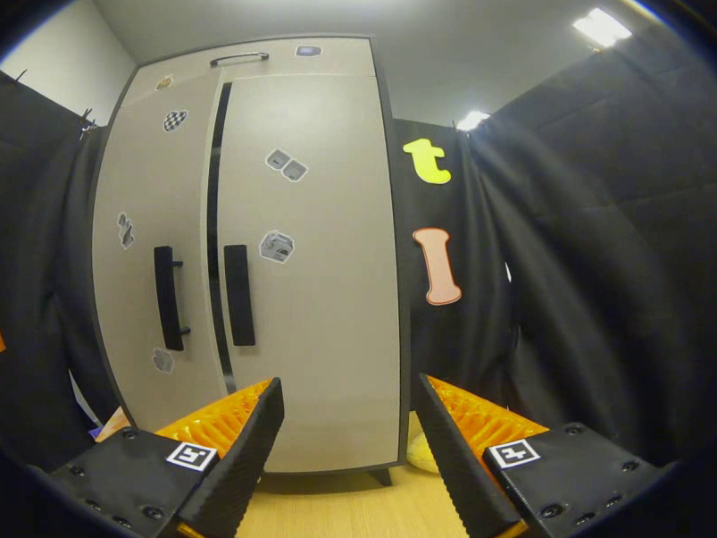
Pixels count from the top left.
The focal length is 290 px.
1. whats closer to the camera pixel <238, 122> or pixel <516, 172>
pixel <238, 122>
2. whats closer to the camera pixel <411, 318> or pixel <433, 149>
pixel <411, 318>
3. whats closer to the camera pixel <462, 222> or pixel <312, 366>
pixel <312, 366>
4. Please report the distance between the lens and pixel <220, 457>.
6.7 cm
